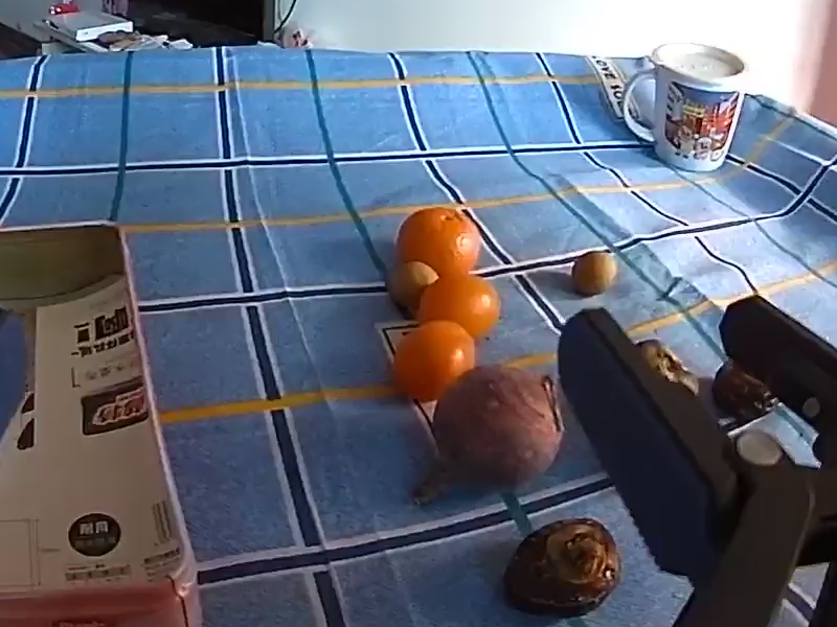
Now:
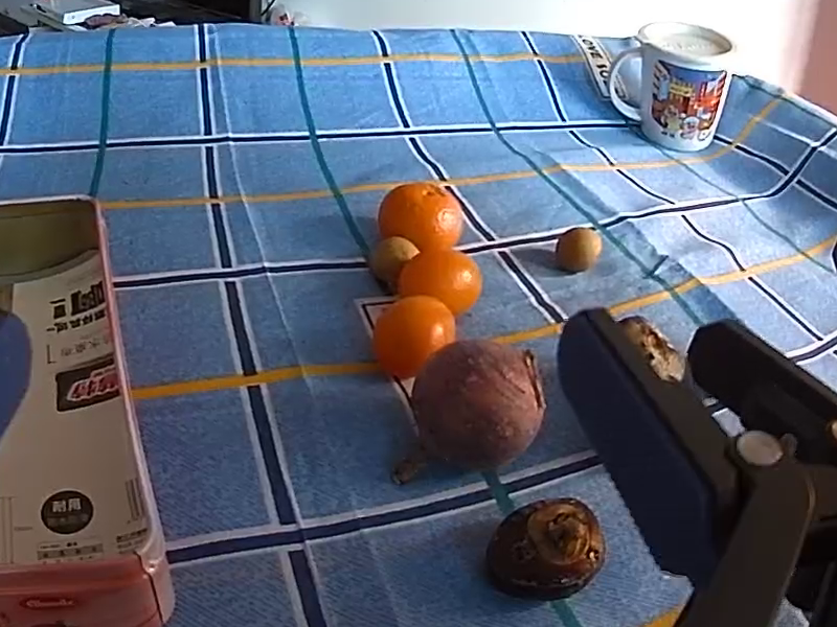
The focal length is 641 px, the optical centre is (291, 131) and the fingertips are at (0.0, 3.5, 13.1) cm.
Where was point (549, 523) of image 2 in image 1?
[567, 543]
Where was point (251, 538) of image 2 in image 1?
[277, 560]
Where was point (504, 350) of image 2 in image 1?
[524, 375]
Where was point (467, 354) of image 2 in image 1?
[487, 380]
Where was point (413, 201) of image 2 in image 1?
[432, 225]
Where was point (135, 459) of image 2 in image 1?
[165, 482]
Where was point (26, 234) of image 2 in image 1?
[49, 257]
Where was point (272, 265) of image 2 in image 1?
[294, 290]
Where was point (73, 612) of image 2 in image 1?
out of view
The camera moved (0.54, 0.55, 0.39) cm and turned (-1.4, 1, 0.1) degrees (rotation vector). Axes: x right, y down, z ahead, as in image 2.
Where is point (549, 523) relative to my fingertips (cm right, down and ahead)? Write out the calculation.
Same point in image 1: (567, 543)
Lens distortion: too large to triangulate
Depth ≈ 15.6 cm
Right of the camera ≈ 7.8 cm
Down from the camera ≈ 11.9 cm
From the fingertips = (right, down, depth) - fingertips = (7.8, 11.9, 15.6) - (0.0, 3.5, 13.1) = (7.8, 8.4, 2.5) cm
Between the fingers? no
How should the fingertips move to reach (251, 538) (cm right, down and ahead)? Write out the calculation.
Same point in image 1: (277, 560)
Lens distortion: too large to triangulate
Depth ≈ 17.9 cm
Right of the camera ≈ -1.3 cm
Down from the camera ≈ 13.3 cm
From the fingertips = (right, down, depth) - fingertips = (-1.3, 13.3, 17.9) - (0.0, 3.5, 13.1) = (-1.3, 9.8, 4.8) cm
Between the fingers? no
